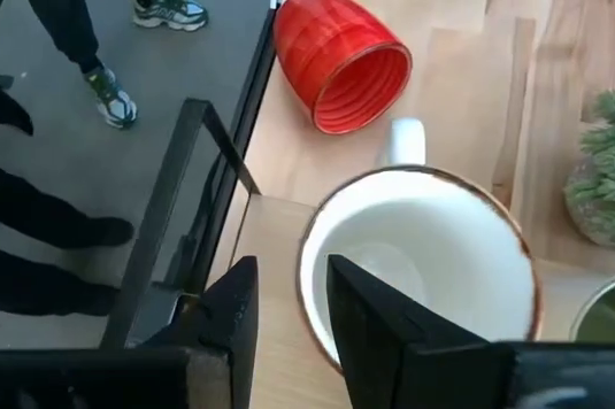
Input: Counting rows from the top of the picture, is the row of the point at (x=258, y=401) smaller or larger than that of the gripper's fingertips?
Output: larger
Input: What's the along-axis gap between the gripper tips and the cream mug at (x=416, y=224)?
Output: around 5.1 cm
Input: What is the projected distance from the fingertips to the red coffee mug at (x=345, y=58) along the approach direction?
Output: around 18.0 cm
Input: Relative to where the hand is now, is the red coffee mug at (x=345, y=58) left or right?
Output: right
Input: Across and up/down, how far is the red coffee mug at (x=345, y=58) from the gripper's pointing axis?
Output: right by 4.8 cm, then up by 6.2 cm
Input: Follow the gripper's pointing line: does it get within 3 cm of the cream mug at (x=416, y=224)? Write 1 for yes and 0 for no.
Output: 0
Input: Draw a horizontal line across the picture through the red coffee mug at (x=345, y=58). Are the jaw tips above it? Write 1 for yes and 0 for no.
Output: 0
